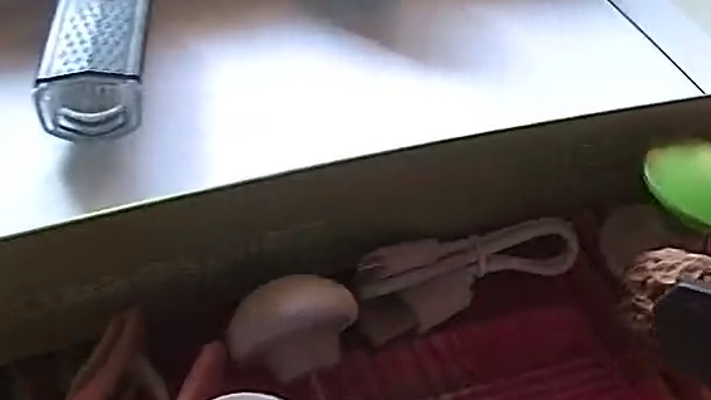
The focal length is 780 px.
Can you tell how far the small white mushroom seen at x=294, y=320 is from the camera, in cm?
It's 14.3 centimetres away.
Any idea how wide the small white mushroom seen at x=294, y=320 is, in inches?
0.8 inches
